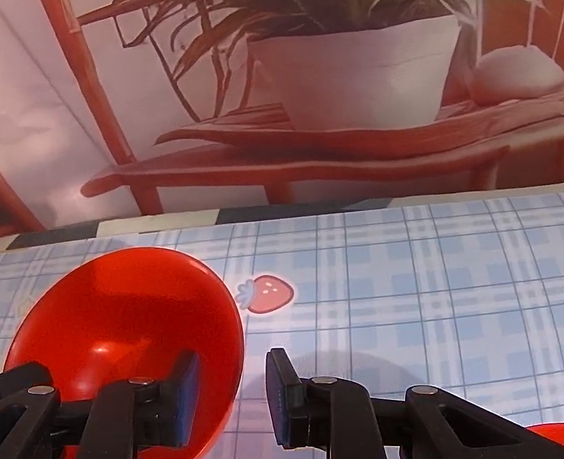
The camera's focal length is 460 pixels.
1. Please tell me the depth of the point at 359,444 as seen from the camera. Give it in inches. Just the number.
2.8
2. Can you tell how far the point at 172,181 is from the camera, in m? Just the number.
0.389
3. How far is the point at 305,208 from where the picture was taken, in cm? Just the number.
29.2
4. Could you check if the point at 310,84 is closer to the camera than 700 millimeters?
Yes
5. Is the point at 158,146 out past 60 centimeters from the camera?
No
